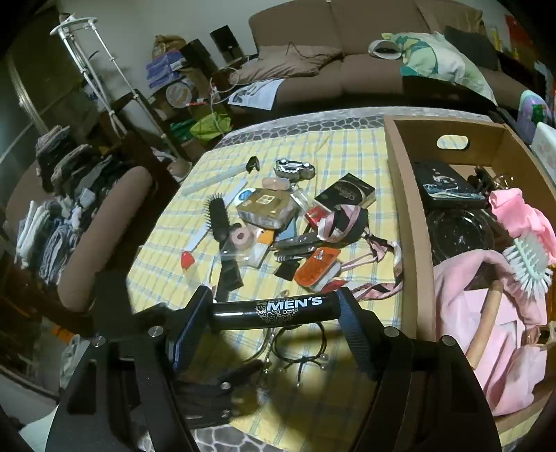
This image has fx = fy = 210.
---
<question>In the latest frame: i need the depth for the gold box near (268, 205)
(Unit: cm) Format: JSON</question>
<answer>{"answer_cm": 28.3}</answer>
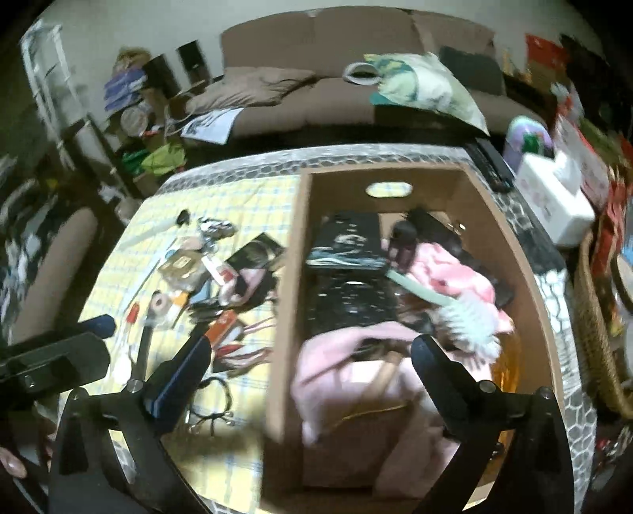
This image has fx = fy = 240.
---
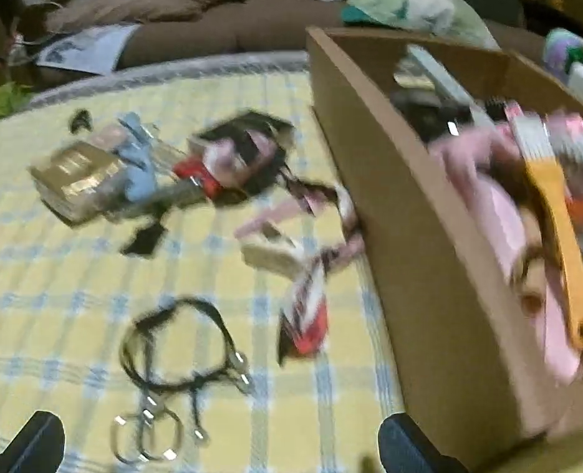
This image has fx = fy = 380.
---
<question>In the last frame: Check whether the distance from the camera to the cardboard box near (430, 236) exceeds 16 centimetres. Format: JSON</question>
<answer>{"answer": false}</answer>
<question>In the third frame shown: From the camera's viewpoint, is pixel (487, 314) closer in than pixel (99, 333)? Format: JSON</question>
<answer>{"answer": true}</answer>
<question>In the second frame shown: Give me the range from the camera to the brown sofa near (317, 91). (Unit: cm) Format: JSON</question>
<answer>{"answer_cm": 88.4}</answer>
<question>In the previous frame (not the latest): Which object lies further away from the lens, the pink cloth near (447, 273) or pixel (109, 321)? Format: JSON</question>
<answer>{"answer": "pink cloth near (447, 273)"}</answer>
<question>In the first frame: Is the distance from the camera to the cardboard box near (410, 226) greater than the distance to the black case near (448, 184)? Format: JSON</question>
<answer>{"answer": false}</answer>
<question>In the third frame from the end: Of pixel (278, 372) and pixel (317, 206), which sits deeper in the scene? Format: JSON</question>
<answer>{"answer": "pixel (317, 206)"}</answer>
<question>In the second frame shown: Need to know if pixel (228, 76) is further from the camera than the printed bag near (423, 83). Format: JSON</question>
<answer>{"answer": true}</answer>
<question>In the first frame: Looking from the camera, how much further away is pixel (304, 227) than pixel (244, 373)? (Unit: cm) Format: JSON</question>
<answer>{"answer_cm": 12.5}</answer>
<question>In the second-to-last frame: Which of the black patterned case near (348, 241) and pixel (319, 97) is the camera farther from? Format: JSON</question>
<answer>{"answer": "pixel (319, 97)"}</answer>
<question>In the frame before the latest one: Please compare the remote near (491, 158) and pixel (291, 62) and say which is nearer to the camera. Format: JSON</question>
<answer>{"answer": "remote near (491, 158)"}</answer>
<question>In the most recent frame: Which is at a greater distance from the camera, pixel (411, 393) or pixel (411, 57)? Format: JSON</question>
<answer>{"answer": "pixel (411, 57)"}</answer>
